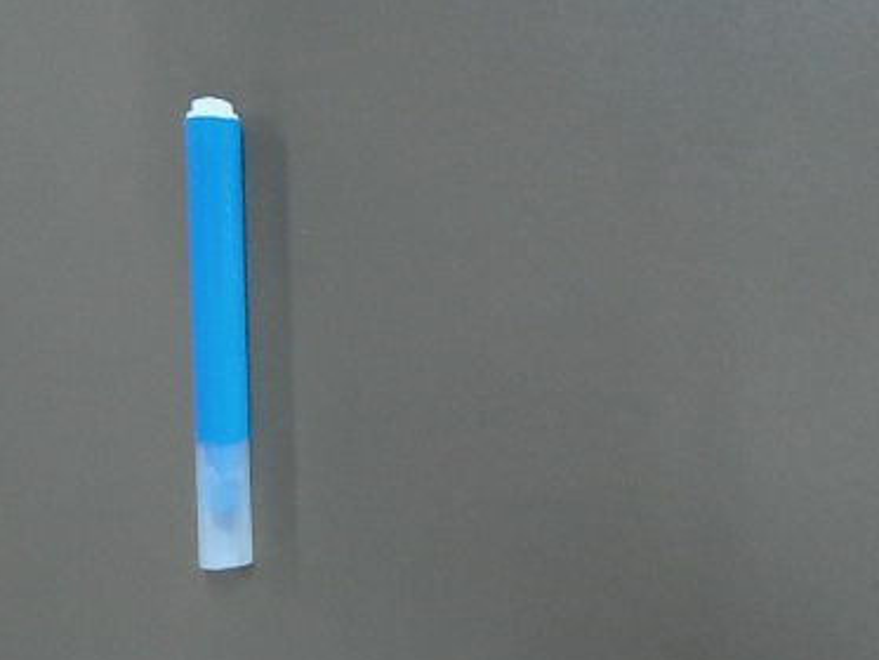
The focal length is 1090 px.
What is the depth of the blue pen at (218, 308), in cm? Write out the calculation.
Actual span: about 13.5 cm
Edge pixels: (212, 97), (227, 566)
Apparent span = sqrt((227 - 212)^2 + (566 - 97)^2) = 469 px
Distance = focal length * actual span / apparent span = 1090 * 13.5 / 469 = 31.4 cm
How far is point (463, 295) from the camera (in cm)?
31.3
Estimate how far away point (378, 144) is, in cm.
31.8
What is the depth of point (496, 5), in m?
0.31
